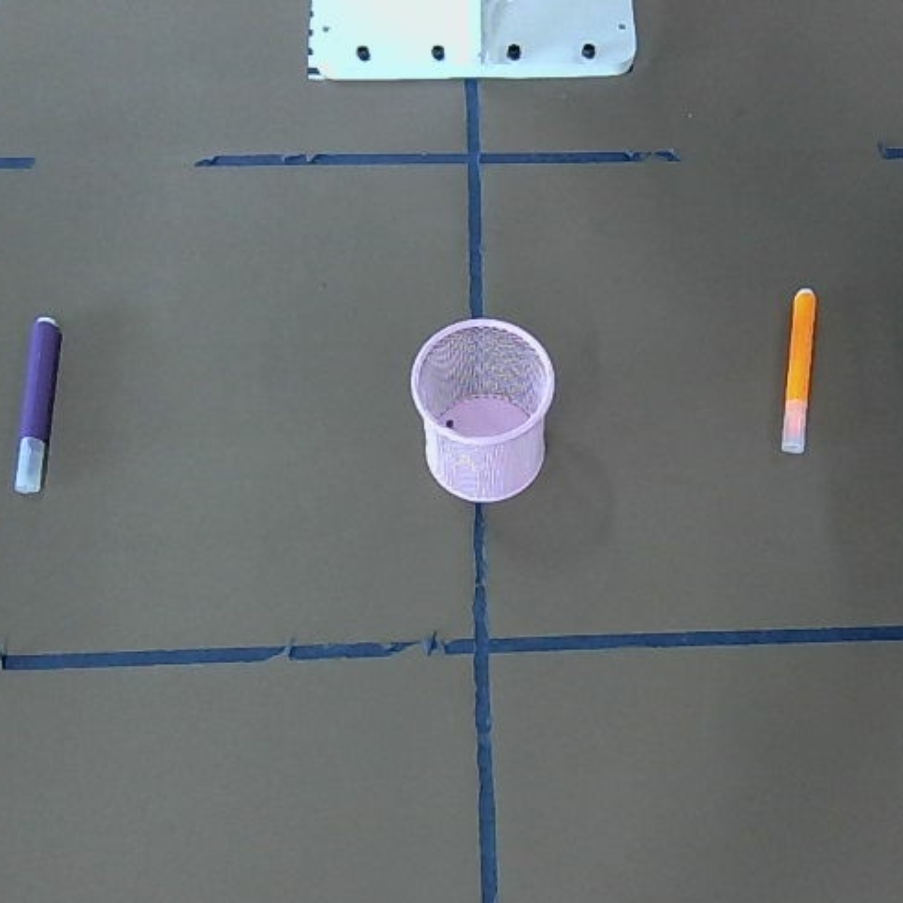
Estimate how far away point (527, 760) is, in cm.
80.4
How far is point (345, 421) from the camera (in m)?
0.897
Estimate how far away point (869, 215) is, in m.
0.993
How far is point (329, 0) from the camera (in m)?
1.037
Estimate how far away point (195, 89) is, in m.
1.014
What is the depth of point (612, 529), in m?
0.878
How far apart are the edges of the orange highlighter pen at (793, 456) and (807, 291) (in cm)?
13.2
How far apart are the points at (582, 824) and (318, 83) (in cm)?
62.0
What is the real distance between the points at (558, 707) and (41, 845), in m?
0.328
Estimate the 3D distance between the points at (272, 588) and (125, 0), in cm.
53.8
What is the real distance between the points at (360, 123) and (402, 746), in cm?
50.1
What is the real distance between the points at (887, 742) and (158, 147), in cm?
69.8
